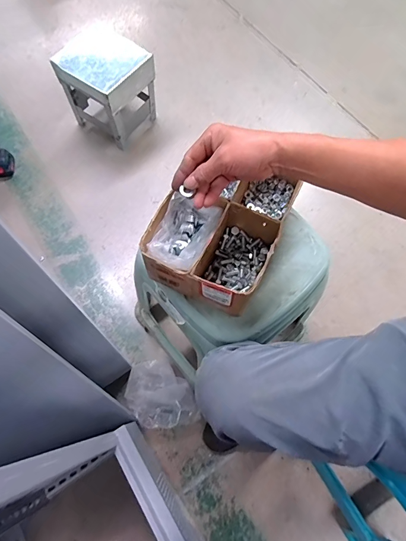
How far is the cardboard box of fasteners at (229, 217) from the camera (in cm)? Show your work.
Opposite edges: (242, 180), (185, 296)
Physical size ≈ 21.5 cm
Size in the image = sqrt((242 - 185)^2 + (296 - 180)^2) = 129 px
Focal length ≈ 340 px
Distance from the camera = focal length * physical size / size in the image = 340 * 21.5 / 129 = 56.7 cm
